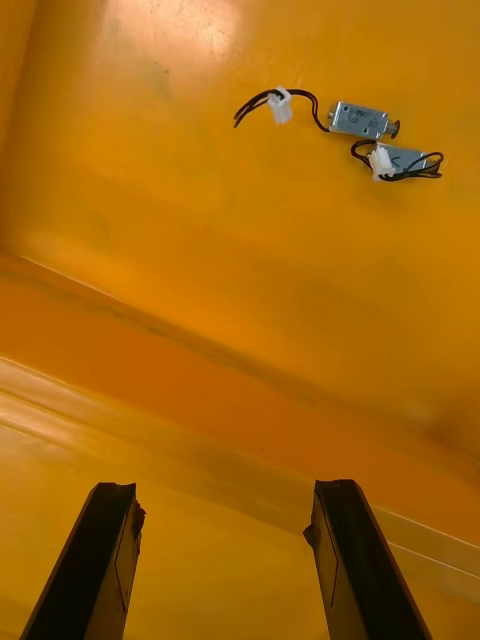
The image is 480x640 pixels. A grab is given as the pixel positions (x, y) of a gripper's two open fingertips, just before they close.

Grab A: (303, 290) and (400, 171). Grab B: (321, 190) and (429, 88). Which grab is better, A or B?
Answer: B

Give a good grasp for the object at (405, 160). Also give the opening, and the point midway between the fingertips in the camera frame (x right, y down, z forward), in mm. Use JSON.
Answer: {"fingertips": [[339, 181], [411, 102]], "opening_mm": 40, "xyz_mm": [60, -70, 163]}

